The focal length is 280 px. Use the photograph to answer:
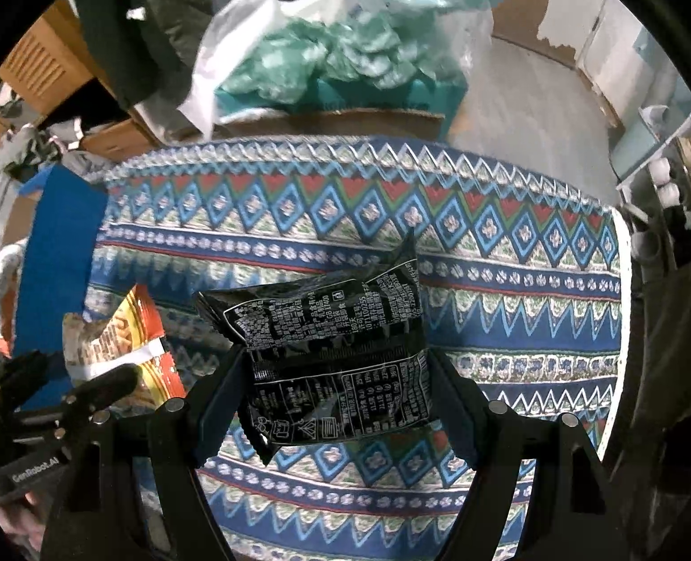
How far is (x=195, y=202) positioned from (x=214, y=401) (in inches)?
9.09

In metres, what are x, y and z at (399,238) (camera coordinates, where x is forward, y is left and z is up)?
(0.227, -0.045, 0.035)

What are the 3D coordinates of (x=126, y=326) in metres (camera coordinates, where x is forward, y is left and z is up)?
(0.125, 0.130, -0.028)

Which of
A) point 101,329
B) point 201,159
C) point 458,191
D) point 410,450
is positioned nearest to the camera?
point 101,329

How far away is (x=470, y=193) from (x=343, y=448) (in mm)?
242

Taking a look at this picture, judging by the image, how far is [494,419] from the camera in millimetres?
66

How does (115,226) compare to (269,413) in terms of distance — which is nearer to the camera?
(269,413)

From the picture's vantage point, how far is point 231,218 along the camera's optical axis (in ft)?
0.786

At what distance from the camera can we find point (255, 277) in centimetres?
23.2

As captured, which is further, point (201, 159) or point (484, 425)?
point (201, 159)

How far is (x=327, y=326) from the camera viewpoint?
10.1 cm

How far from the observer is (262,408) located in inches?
4.13

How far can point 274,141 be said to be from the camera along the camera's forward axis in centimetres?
23.5

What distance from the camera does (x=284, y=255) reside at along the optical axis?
23.3cm

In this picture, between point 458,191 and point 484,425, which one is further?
point 458,191

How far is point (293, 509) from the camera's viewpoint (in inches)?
6.83

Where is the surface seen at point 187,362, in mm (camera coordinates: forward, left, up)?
(217, 146, -76)

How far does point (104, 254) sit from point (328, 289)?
0.976 ft

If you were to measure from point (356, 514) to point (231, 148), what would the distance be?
14.18 inches

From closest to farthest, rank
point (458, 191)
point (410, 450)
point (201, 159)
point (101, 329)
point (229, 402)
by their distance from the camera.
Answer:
point (229, 402) < point (101, 329) < point (410, 450) < point (458, 191) < point (201, 159)

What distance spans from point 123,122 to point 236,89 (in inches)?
24.93

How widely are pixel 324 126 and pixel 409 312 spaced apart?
1.145 feet

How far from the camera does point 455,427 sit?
0.248 ft
